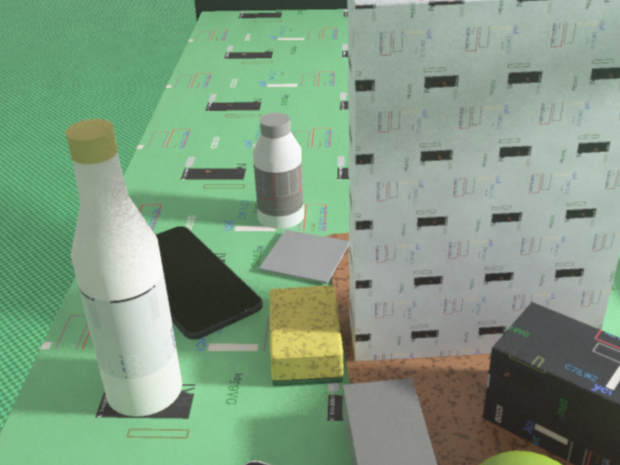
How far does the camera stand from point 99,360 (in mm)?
590

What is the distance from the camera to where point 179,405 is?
0.618 metres

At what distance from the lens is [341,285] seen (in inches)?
28.83

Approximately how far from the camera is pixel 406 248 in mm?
586

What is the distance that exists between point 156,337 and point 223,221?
0.268 m

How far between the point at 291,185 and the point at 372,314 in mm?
216

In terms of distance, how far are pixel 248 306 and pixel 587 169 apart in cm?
31.0

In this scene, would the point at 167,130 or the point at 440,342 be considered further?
the point at 167,130

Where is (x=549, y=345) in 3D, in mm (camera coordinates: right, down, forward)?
(167, 79, 552)

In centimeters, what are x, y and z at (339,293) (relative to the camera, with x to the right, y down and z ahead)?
(2.7, 5.6, 72.2)

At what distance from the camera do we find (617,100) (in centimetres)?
52.5

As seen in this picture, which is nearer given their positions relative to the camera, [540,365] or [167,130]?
[540,365]

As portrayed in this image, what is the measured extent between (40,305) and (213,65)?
1.239m

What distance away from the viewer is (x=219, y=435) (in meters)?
0.592

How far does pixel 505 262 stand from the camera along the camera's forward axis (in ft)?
1.960

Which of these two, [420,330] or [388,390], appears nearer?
[388,390]

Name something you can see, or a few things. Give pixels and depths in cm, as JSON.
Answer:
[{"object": "phone", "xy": [202, 286], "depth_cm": 72.8}, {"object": "sponge", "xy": [305, 336], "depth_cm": 63.0}, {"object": "bottle", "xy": [120, 280], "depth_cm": 53.7}]

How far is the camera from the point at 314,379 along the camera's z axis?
0.628 metres
